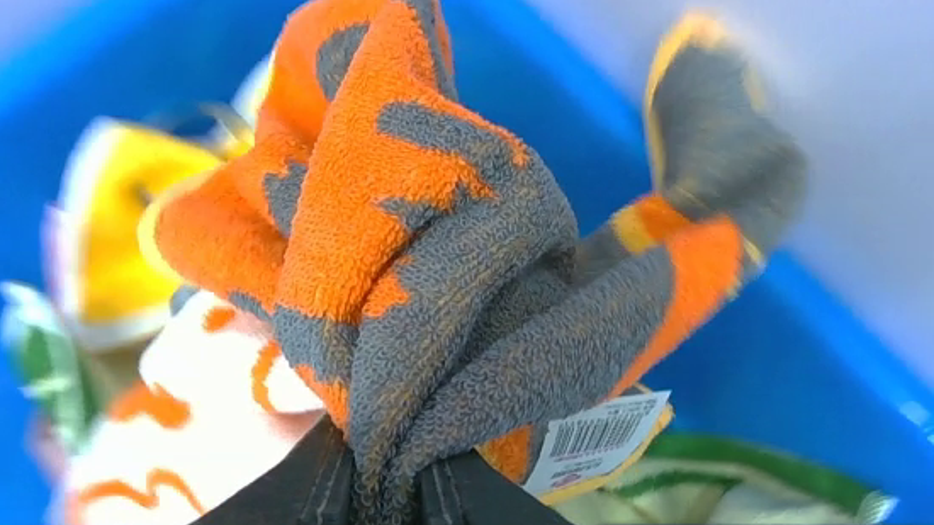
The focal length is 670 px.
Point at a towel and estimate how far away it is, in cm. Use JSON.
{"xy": [399, 238], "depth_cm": 10.8}
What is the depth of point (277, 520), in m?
0.082
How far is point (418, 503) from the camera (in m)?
0.102
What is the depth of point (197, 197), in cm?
14.4
